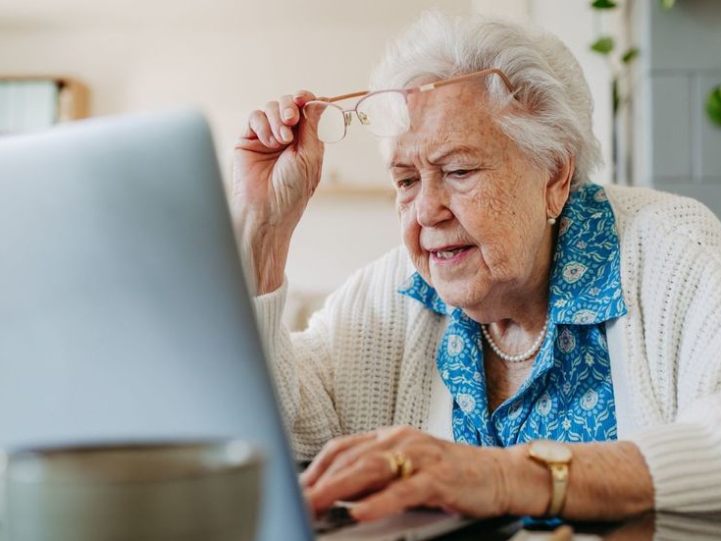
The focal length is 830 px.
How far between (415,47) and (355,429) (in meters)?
0.64

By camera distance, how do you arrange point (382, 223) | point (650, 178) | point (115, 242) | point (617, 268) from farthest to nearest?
point (382, 223)
point (650, 178)
point (617, 268)
point (115, 242)

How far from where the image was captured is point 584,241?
1323 mm

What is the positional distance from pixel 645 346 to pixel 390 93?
0.55 metres

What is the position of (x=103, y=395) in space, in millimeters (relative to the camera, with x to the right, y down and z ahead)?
(-152, 74, 497)

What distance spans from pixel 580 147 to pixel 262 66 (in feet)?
14.7

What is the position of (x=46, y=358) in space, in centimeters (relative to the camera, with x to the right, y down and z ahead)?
(-19, 5, 51)

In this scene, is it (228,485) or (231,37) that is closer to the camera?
(228,485)

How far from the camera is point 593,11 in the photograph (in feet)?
8.13

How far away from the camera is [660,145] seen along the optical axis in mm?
2390

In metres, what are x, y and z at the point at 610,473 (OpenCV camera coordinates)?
(0.22, 0.18, 0.74)

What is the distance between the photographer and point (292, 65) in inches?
219

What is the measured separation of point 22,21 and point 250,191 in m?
5.04

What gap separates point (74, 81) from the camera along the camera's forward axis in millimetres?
5514

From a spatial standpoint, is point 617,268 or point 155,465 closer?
point 155,465

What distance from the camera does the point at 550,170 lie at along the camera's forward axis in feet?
4.44

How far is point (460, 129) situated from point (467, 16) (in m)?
0.22

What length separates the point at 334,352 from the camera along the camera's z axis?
1.44 metres

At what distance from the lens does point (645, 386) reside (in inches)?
44.1

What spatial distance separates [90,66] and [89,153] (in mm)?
5723

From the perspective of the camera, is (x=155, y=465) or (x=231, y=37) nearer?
(x=155, y=465)

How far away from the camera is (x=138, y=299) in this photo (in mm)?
469

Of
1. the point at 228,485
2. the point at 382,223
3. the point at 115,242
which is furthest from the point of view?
the point at 382,223
